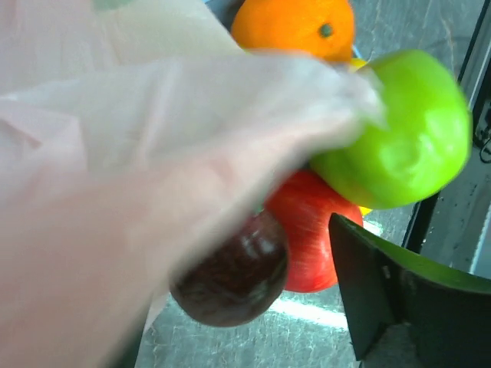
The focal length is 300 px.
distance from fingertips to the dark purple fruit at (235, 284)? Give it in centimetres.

Around 3.1 centimetres, I'd say.

